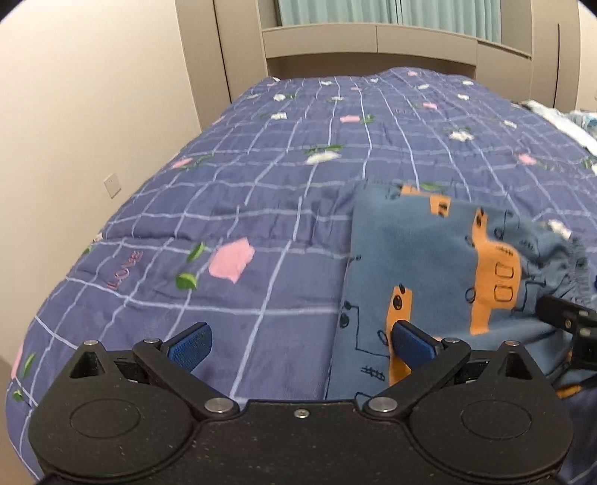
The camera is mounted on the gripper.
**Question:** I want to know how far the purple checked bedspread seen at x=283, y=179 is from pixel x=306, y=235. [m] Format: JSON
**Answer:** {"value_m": 0.118}

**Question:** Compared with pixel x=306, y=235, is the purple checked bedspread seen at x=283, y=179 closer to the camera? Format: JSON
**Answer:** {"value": false}

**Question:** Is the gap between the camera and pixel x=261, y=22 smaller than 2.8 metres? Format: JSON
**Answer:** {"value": true}

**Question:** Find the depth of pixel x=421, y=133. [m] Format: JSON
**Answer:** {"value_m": 0.445}

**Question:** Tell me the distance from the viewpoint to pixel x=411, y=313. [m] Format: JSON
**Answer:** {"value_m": 0.155}

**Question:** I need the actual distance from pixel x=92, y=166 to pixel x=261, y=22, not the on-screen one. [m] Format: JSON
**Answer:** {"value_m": 1.272}

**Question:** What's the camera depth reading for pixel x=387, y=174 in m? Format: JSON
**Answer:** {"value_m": 0.324}

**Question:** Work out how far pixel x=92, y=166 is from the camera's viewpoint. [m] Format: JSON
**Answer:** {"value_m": 0.893}

